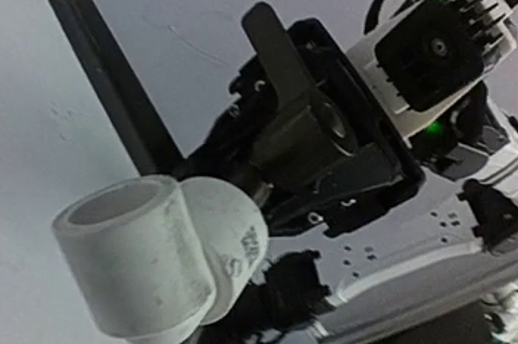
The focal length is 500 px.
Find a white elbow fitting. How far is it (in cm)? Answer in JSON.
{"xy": [164, 252], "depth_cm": 11.4}
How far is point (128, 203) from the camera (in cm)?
12.3
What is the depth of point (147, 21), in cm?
70.3
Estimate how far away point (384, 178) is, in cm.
20.6
